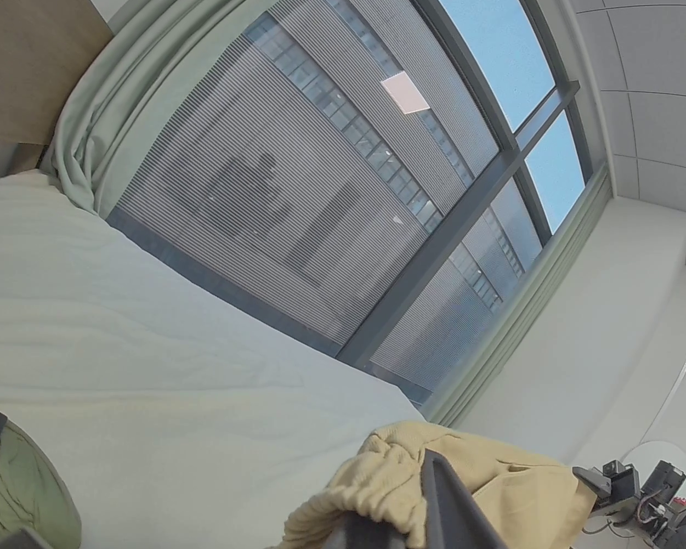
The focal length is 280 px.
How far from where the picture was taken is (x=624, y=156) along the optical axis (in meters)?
1.46

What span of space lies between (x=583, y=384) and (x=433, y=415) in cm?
112.5

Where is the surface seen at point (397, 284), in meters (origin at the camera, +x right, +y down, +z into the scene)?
(0.293, 0.055, 1.532)

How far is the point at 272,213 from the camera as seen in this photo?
3.968ft

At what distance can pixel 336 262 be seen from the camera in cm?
139.9

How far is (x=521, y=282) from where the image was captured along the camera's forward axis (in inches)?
66.88

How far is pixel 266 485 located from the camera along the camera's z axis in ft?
1.35

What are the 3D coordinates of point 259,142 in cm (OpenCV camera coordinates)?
(-34.0, -51.8, 109.0)

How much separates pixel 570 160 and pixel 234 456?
8.660 feet

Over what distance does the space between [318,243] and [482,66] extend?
135.9 centimetres

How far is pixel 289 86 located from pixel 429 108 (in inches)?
27.27

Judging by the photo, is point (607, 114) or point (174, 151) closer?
point (174, 151)

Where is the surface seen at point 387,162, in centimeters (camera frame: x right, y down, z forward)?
(19.8, -54.1, 132.5)

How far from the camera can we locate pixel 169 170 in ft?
3.27

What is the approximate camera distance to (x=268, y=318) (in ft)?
4.43

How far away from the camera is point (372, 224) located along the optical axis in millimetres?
1404

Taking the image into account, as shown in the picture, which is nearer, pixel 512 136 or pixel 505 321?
pixel 512 136

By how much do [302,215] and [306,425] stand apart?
871 millimetres

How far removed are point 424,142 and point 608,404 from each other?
215.2cm

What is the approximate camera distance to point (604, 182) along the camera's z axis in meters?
1.72
